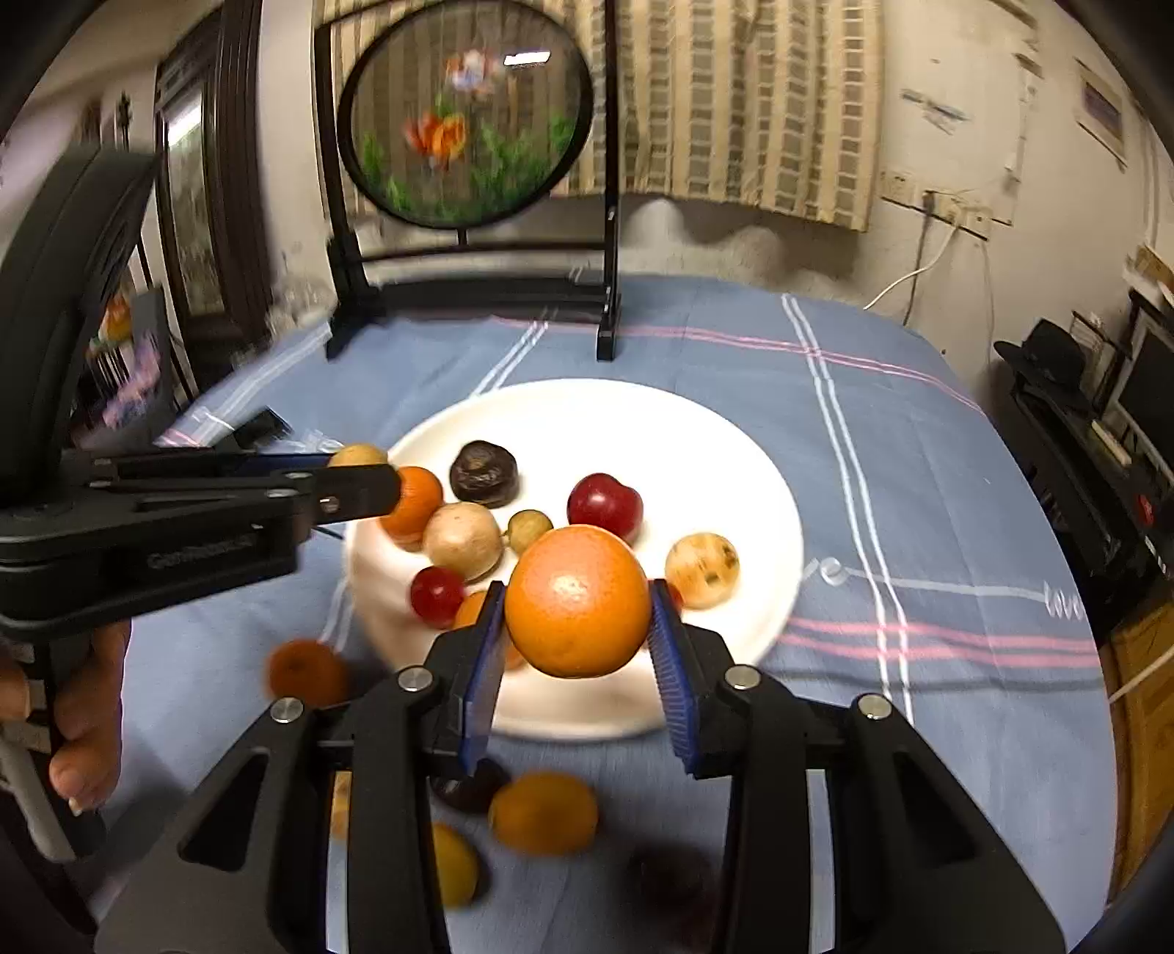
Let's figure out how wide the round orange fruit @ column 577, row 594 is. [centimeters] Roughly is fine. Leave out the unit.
3
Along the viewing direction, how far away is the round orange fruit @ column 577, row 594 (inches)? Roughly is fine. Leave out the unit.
4
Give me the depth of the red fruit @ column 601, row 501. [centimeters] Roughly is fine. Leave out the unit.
23
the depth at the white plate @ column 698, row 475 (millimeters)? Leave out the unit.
290
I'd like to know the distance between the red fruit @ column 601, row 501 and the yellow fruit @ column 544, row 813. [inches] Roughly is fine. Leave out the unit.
6
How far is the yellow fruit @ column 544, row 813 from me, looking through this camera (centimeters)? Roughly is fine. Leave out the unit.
13
